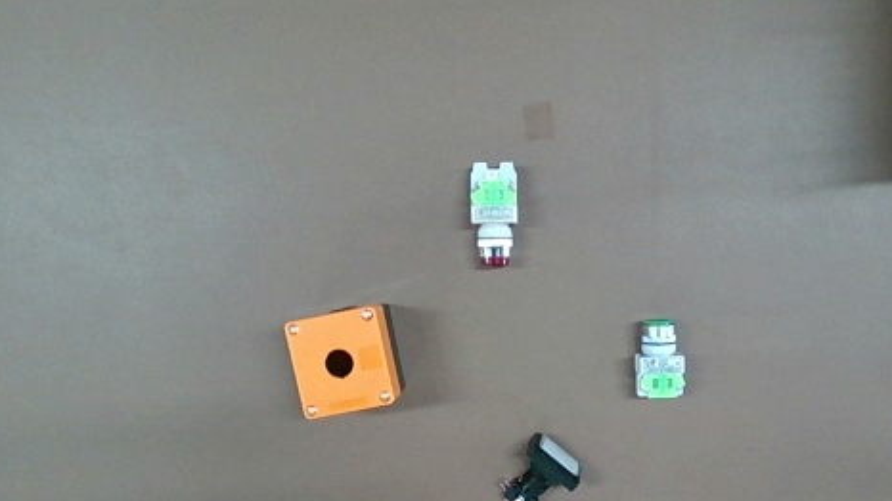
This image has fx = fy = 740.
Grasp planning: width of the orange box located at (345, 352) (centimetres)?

About 8.1 cm across.

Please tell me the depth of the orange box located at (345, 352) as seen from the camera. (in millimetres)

574 mm, roughly.

